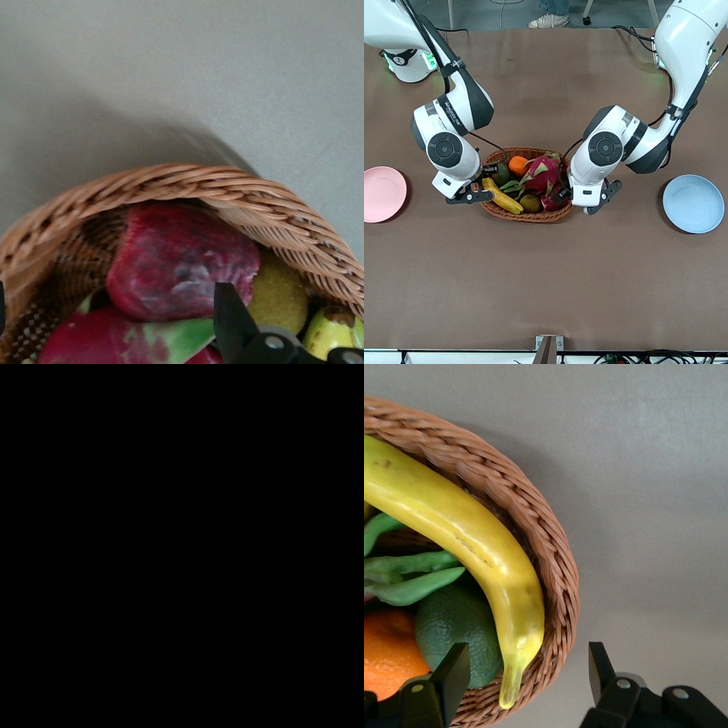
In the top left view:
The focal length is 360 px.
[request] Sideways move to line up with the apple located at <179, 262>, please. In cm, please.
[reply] right 3.5 cm
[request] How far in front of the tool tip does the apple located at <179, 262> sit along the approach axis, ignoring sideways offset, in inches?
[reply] 0.8 in
